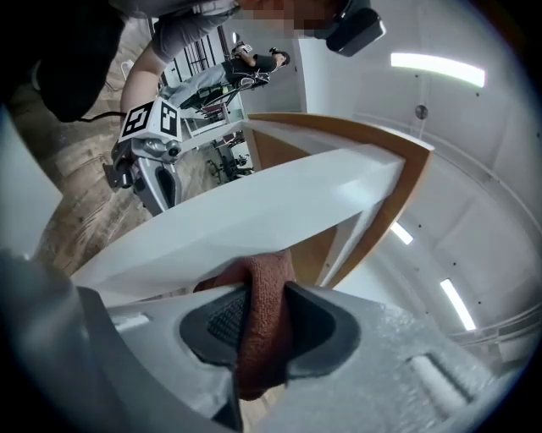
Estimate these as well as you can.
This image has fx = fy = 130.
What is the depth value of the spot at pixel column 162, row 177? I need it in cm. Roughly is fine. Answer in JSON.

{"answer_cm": 20}

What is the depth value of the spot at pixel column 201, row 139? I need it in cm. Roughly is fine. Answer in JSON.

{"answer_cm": 57}

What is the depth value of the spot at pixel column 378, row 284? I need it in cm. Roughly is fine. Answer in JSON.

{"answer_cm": 238}

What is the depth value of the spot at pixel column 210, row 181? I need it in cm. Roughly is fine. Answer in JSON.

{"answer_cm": 253}

